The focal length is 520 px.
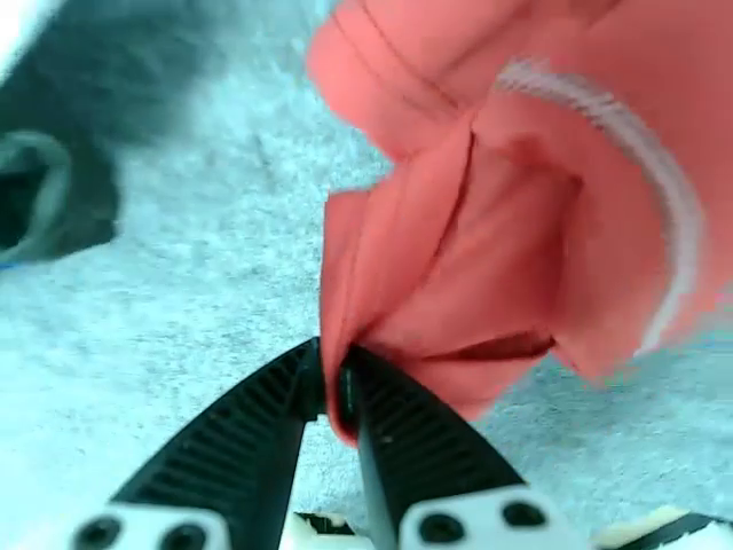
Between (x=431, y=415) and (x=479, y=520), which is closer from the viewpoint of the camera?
(x=479, y=520)

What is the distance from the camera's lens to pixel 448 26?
118 millimetres

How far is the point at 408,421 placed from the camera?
0.325 ft

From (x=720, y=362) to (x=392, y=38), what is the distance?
0.180 m

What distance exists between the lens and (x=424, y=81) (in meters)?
0.125

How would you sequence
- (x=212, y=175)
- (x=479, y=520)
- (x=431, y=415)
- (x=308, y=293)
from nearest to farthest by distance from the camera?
(x=479, y=520) < (x=431, y=415) < (x=212, y=175) < (x=308, y=293)

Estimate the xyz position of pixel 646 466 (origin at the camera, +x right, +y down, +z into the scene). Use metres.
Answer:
(0.134, 0.091, 0.240)

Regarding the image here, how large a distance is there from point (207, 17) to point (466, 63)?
6.2cm

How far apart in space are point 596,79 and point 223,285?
12.5 centimetres

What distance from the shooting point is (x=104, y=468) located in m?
0.243

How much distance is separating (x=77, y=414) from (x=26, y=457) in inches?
1.82

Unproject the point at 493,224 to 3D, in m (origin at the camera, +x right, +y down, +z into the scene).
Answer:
(0.036, -0.012, 0.136)

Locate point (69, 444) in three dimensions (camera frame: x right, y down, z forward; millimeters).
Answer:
(-125, 77, 231)

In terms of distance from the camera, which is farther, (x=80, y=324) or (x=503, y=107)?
(x=80, y=324)

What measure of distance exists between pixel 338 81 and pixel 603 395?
0.167 m

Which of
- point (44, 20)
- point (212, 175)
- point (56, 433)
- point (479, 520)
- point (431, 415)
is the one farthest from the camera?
point (56, 433)

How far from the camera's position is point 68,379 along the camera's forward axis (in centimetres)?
20.6

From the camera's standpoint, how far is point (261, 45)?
128mm

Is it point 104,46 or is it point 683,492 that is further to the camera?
point 683,492

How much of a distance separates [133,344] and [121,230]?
51mm

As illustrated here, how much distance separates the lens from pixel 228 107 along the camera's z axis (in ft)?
0.453

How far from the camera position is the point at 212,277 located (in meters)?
0.175

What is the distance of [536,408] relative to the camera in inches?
8.55
